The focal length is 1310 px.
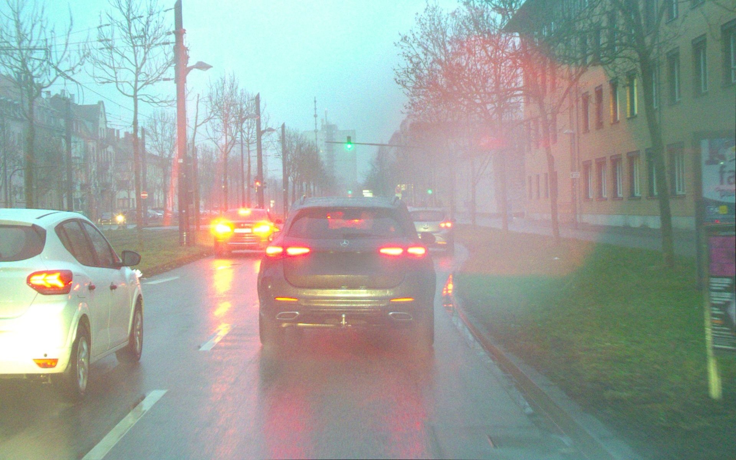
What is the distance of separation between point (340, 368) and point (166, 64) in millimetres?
26790

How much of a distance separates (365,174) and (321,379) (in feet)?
6.70

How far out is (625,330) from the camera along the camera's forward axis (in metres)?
14.2

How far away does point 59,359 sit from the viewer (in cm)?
908

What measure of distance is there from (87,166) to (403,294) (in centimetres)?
450

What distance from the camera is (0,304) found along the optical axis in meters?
8.94

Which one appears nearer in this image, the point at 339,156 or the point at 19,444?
the point at 19,444

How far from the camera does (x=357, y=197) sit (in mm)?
12903

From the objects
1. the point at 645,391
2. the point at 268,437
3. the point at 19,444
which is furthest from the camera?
the point at 268,437

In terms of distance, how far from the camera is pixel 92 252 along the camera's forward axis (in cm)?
920

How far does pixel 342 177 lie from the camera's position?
1294 centimetres

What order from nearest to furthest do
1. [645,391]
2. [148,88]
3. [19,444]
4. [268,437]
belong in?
1. [19,444]
2. [645,391]
3. [268,437]
4. [148,88]

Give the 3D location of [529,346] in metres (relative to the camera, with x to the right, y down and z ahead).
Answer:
(1.64, 1.20, 13.12)

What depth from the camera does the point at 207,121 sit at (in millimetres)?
50969

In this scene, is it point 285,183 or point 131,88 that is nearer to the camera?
point 285,183

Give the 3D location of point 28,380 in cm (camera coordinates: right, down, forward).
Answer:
(-229, 105, 894)

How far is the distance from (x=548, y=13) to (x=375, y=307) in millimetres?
11851

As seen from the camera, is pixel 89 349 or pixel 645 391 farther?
pixel 645 391

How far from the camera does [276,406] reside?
1282cm

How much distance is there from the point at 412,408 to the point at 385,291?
1160 mm

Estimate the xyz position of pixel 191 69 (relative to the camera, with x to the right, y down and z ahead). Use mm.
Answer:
(-5819, -5146, 43759)

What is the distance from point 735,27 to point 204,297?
602 centimetres

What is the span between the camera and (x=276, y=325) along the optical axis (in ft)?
42.3
